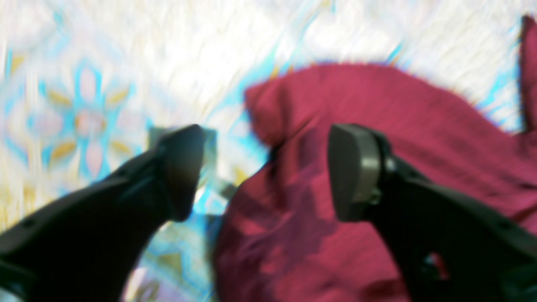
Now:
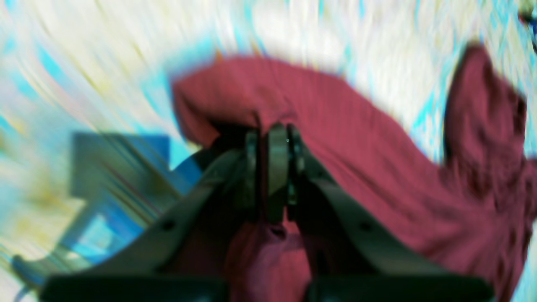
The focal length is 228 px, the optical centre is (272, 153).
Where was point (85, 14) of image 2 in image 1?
[177, 46]
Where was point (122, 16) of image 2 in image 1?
[203, 42]
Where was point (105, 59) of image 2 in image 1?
[195, 81]
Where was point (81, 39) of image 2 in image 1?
[176, 67]
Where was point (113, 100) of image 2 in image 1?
[204, 113]
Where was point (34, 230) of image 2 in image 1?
hidden
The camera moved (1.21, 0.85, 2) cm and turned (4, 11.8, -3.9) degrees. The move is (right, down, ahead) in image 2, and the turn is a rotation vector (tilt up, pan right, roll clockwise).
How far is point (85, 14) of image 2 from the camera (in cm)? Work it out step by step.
Match in image 1: (177, 46)
Lens distortion: small
With the camera's turn undone = (177, 46) rotated by (-4, -11.8, 3.9) degrees = (128, 46)
Disparity in x = 128 - 85 = 43 px
Pixels from centre = 128 - 272 = -144 px
Depth = (focal length · move right - pixels from centre · move ahead) / disparity = (228 · 1.21 - (-144) · 2) / 43 = (275.88 - (-288)) / 43 = 563.88 / 43 = 13.1 cm
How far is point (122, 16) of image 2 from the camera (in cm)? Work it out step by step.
Match in image 1: (203, 42)
Lens distortion: small
With the camera's turn undone = (203, 42) rotated by (-4, -11.8, 3.9) degrees = (159, 47)
Disparity in x = 159 - 122 = 37 px
Pixels from centre = 159 - 272 = -113 px
Depth = (focal length · move right - pixels from centre · move ahead) / disparity = (228 · 1.21 - (-113) · 2) / 37 = (275.88 - (-226)) / 37 = 501.88 / 37 = 13.6 cm
